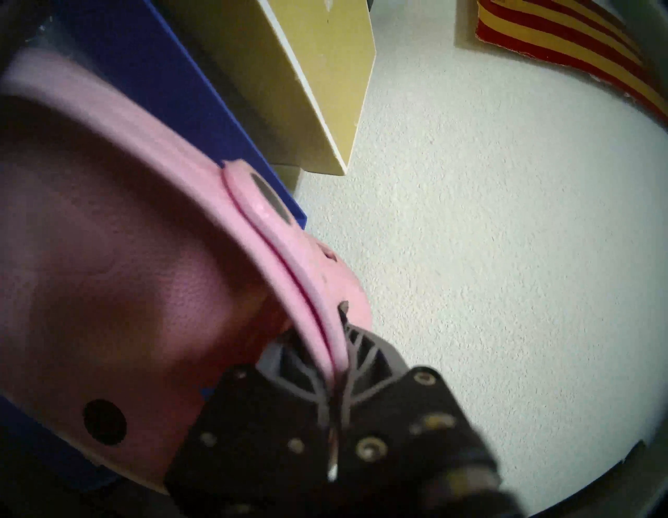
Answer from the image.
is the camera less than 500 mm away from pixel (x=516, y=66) yes
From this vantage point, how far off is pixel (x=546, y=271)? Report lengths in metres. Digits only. 0.232
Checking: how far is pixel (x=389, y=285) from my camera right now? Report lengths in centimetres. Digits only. 26.4
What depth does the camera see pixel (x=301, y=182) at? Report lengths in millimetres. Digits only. 308
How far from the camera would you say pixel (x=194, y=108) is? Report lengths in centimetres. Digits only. 10.5
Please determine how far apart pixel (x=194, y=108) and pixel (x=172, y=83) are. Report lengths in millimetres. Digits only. 16
